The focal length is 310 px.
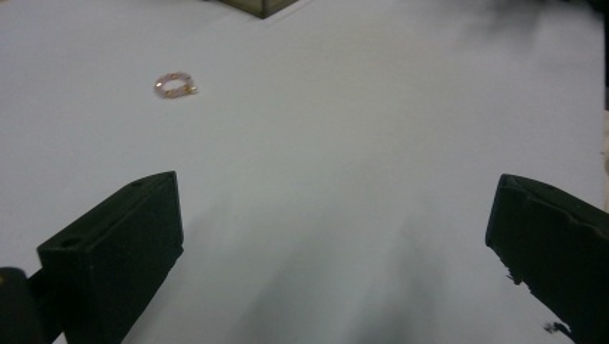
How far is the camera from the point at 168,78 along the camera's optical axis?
22.3 cm

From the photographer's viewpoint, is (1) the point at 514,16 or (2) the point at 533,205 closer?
(2) the point at 533,205

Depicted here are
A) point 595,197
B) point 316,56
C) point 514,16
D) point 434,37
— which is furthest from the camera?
point 514,16

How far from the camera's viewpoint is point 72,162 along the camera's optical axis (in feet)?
0.555

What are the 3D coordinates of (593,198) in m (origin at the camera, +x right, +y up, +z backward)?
(0.154, -0.014, -0.163)

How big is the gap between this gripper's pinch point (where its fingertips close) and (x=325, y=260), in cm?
4.0

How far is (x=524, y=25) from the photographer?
0.296 m

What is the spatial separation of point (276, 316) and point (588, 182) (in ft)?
0.596

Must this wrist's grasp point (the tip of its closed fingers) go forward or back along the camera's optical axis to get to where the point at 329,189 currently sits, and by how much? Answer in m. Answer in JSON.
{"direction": "forward", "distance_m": 0.049}

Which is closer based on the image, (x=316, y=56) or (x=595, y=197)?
(x=595, y=197)

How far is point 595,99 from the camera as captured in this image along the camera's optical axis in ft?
0.725

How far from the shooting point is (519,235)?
7.6 cm

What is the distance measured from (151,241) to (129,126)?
0.139 m

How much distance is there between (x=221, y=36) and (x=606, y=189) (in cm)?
28.3

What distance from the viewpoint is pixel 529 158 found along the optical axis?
7.13 inches

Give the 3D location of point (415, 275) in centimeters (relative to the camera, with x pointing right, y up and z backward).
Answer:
(4.8, -4.5, -13.3)

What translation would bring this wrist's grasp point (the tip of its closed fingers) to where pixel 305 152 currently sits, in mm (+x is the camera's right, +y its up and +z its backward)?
(-9, 17, -66)

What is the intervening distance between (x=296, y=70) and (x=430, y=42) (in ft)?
0.413

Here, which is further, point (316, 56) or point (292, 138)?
point (316, 56)

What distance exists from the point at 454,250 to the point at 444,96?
121 millimetres

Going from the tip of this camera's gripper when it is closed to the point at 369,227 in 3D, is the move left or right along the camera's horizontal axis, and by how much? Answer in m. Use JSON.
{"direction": "right", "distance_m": 0.021}

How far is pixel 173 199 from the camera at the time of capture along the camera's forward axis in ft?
0.286

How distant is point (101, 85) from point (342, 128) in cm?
17.1

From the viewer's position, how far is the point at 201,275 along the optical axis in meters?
0.130

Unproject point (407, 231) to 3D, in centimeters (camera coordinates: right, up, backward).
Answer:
(4.9, -2.9, -14.7)

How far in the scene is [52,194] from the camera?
6.11 inches

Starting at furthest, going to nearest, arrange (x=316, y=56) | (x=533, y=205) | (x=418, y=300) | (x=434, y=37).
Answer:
(x=434, y=37)
(x=316, y=56)
(x=418, y=300)
(x=533, y=205)
